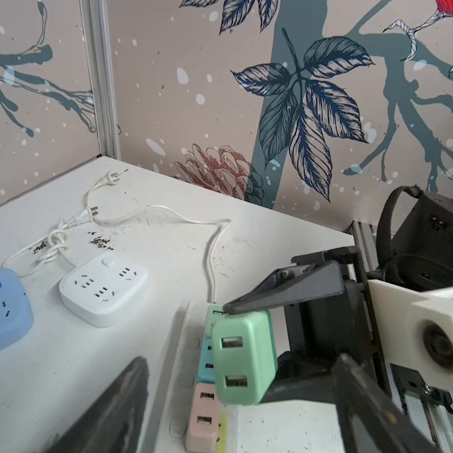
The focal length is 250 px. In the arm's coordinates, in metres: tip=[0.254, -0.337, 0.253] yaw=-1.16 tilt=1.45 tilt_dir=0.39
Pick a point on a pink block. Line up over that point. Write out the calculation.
Pink block: pixel (203, 415)
Spot straight below the gripper: below the picture
Error right in the picture ≈ -0.007 m
Error up in the picture ≈ 0.049 m
Picture right, in the arm's axes = (cos(yaw), sin(yaw)) = (cos(-1.16), sin(-1.16)) = (0.399, -0.917)
Picture up, in the arm's axes = (-sin(yaw), cos(yaw)) = (0.917, 0.399)
Move = error right × picture right + error up × picture up = -0.007 × (0.399, -0.917) + 0.049 × (0.917, 0.399) = (0.042, 0.026) m
Target = tip + move = (0.254, -0.337) + (0.042, 0.026) = (0.296, -0.311) m
Length of the move = √(0.042² + 0.026²) = 0.049 m
Lined up before moving (within 0.02 m)? 0.049 ≥ 0.02, so no
